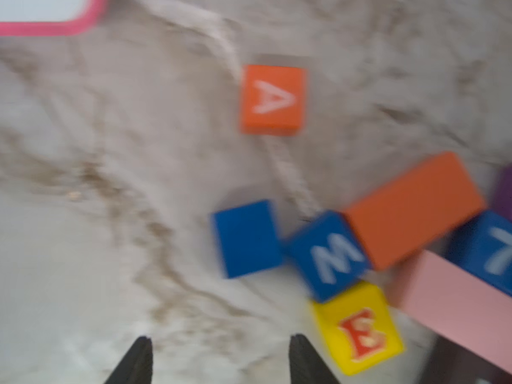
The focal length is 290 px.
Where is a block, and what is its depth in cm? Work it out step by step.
Position in the image: (272, 100)
Opposite edges: (241, 98), (305, 102)
Size in pixels = √((305 - 241)² + (102 - 98)²) = 64 px
Real size ≈ 3.1 cm
Distance from the camera = focal length · real size / size in pixels = 290 · 3.1 / 64 = 14.0 cm
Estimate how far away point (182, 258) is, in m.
0.146
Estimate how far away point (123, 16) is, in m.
0.156
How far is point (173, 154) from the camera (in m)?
0.150
